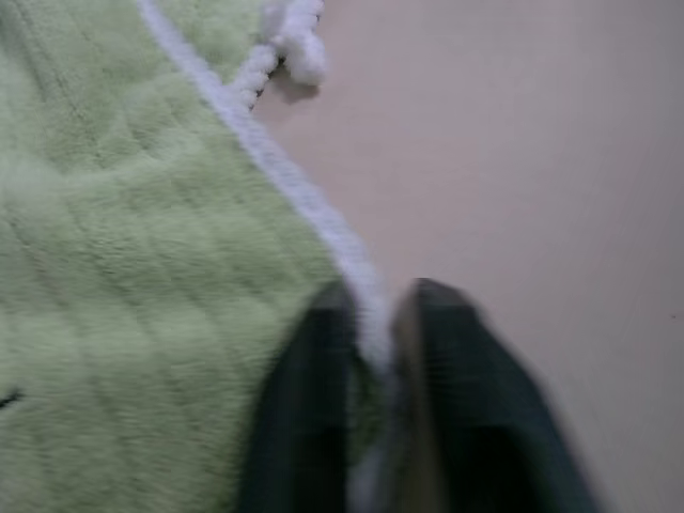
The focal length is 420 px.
**Farther one, point 21,308 or point 484,114?**
Point 484,114, it's more distant.

**Of point 172,48 and point 596,313, which sits deeper in the scene?**
Looks like point 172,48.

**How far away does point 363,268 sit from the point where this was shot? I need it in millimetres. A rough figure will do.**
Depth: 105 millimeters.

**So how far away from us is point 79,416 in this picture? I need it in millimetres. A rough figure will do.**
84 millimeters, roughly.

**What's the range from the camera to point 76,189? I need it in millimetres. A rough figure will do.**
The depth is 114 millimeters.

